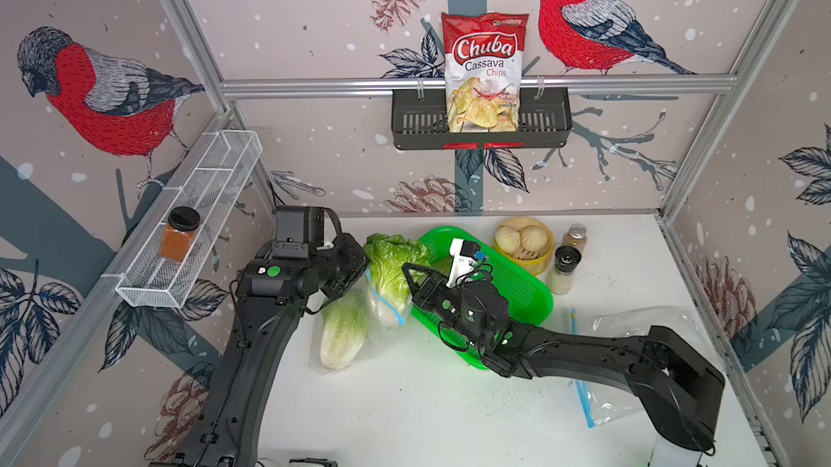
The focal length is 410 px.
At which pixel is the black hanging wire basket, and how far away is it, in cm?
(419, 116), 96.6 cm
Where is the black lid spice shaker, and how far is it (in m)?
(567, 256), 0.984 m
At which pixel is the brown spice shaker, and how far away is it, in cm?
(576, 237), 104.0 cm
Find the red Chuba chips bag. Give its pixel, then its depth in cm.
(484, 54), 86.2 cm
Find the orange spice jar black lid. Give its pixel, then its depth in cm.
(179, 232), 66.5 cm
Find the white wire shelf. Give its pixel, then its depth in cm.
(207, 181), 87.2 cm
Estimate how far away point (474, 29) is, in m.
0.869
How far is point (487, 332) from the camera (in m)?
0.622
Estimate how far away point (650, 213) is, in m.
1.257
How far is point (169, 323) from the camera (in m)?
0.809
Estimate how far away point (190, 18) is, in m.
0.824
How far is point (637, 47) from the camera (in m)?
0.923
